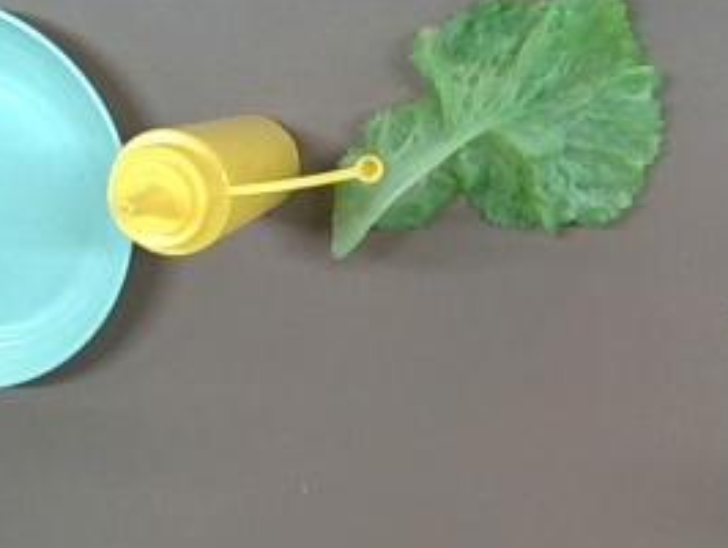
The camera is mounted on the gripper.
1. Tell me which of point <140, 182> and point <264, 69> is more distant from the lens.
Point <264, 69>.
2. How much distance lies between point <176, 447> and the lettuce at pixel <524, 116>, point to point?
Approx. 25.8cm.
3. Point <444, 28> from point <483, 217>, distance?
Approx. 9.2cm.
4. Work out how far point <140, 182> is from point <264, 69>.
Approx. 15.7cm.
